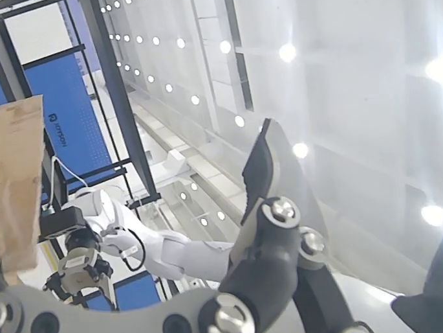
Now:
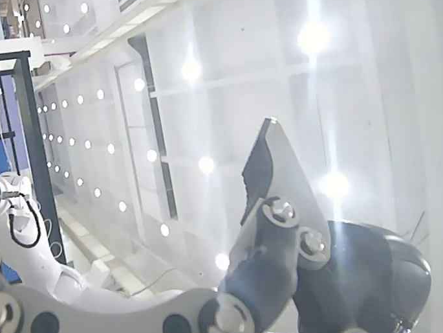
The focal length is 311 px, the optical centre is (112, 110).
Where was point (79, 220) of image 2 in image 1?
[153, 114]
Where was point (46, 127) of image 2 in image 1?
[112, 27]
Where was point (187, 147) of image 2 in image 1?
[266, 36]
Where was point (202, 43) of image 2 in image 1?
out of view
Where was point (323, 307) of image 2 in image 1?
on the gripper
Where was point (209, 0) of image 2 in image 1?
out of view
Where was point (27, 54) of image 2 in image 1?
out of view
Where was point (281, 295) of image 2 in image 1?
on the gripper
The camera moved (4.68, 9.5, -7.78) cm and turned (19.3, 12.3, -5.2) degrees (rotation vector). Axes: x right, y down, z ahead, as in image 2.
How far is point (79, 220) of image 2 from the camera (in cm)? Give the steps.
Match in image 1: (153, 114)
Lens distortion: small
Corrected for the turn = (153, 114) rotated by (-19.3, -12.3, 5.2) degrees = (80, 224)
Disparity in y = 224 - 220 = 4 px, too small to triangulate
Estimated depth ~ 691.9 cm
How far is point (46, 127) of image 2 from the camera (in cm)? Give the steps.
Match in image 1: (112, 27)
Lens distortion: small
Corrected for the turn = (112, 27) rotated by (-19.3, -12.3, 5.2) degrees = (47, 131)
Disparity in y = 131 - 127 = 4 px, too small to triangulate
Estimated depth ~ 688.5 cm
